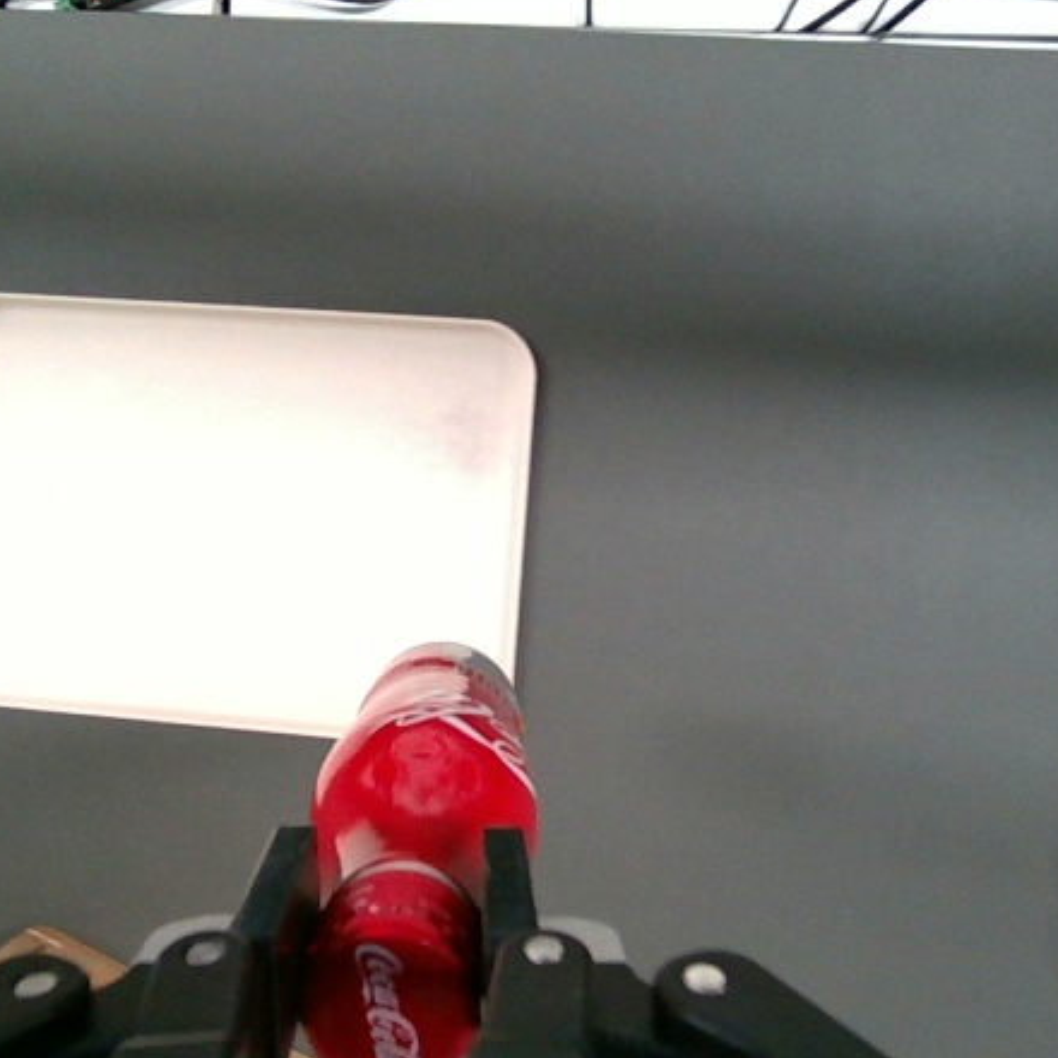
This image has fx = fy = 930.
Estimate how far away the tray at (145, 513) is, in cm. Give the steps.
Actual span: about 26.7 cm
Edge pixels: (219, 726), (244, 308)
Apparent span = sqrt((244 - 219)^2 + (726 - 308)^2) = 419 px
Depth = focal length * actual span / apparent span = 930 * 26.7 / 419 = 59.3 cm
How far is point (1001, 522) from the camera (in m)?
0.562
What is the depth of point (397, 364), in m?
0.581
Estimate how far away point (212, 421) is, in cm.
59.1
